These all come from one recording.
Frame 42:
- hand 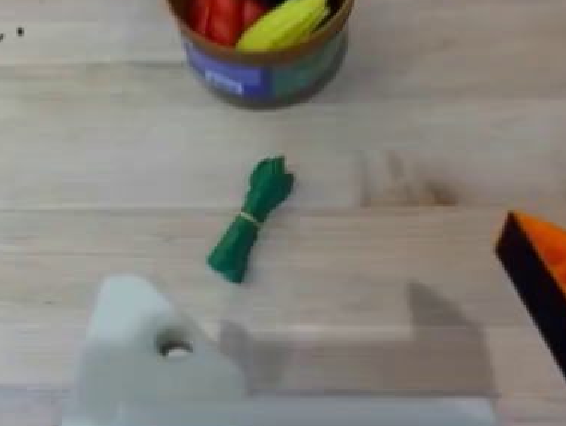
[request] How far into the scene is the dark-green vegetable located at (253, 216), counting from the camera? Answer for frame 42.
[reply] 404 millimeters
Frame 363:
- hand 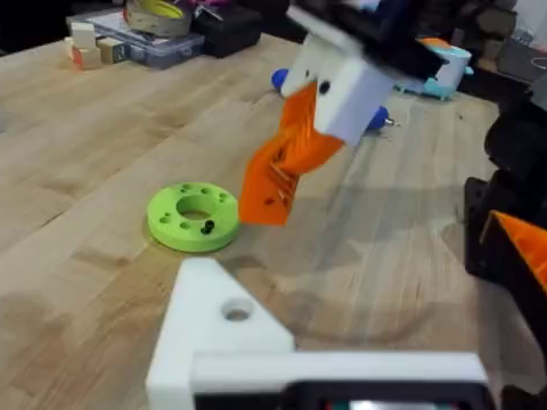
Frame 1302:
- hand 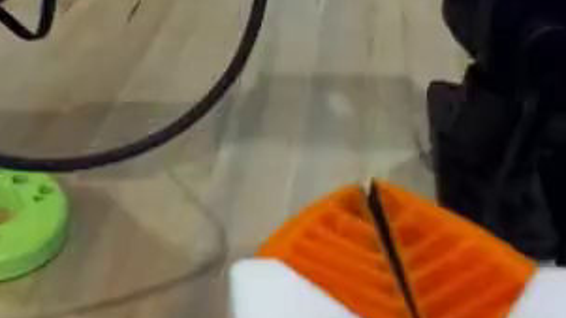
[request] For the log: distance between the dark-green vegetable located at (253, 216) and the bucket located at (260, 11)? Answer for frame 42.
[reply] 159 millimeters
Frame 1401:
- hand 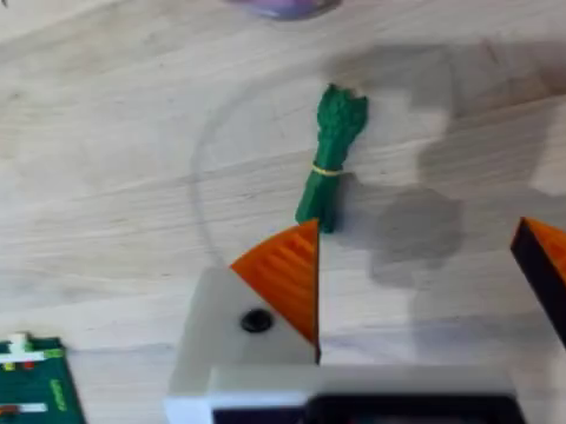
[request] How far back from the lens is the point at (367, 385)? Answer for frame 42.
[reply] 389 millimeters
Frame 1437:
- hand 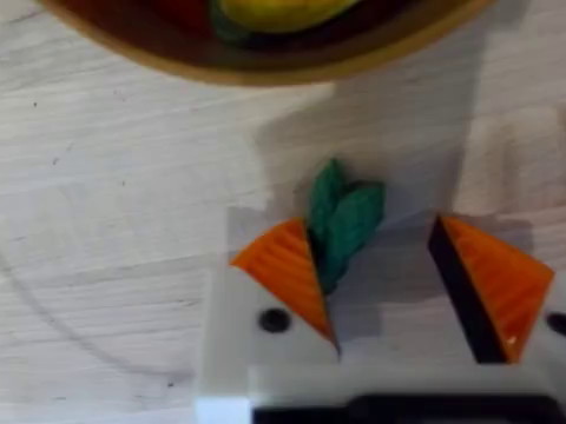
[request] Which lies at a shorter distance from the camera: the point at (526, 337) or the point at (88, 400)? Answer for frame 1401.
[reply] the point at (526, 337)
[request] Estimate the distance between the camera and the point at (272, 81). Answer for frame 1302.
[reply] 577 millimeters
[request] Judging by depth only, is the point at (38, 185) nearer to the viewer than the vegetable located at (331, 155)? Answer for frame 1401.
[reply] no
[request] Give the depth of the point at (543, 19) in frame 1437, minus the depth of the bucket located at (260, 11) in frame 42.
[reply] -245 millimeters
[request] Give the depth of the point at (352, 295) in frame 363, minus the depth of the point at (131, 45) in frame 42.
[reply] -109 millimeters
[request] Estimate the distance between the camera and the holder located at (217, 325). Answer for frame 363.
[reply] 127 millimeters
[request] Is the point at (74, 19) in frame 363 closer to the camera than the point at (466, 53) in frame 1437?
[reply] no
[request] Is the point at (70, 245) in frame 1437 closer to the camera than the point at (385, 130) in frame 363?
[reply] yes
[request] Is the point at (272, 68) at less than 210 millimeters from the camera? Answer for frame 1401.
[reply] no
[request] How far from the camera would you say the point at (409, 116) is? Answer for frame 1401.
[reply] 281 millimeters
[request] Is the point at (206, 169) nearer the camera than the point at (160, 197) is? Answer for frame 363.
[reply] no
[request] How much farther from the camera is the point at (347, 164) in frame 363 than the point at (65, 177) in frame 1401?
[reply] 177 millimeters
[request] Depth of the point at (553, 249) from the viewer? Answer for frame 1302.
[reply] 449 millimeters
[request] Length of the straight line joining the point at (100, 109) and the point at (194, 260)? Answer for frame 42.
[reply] 160 millimeters
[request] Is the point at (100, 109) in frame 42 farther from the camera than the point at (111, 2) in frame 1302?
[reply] no
